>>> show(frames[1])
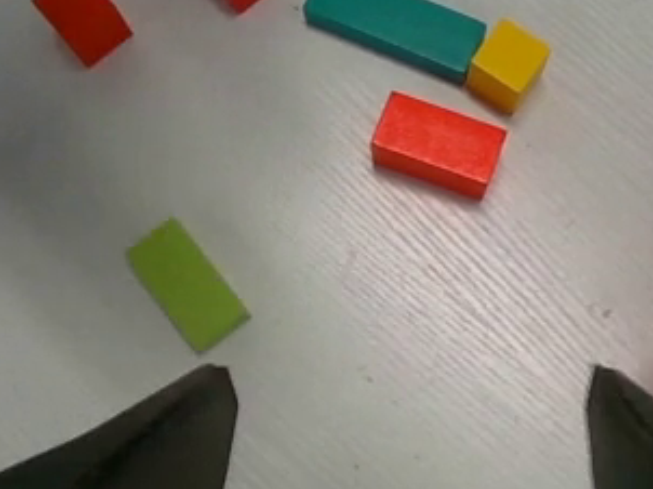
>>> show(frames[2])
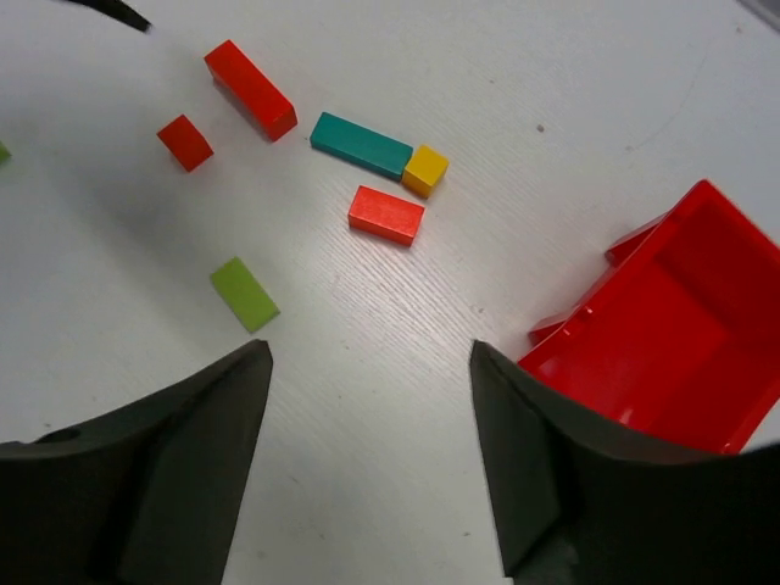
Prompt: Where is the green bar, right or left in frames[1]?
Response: Left.

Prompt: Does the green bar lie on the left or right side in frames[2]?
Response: Left.

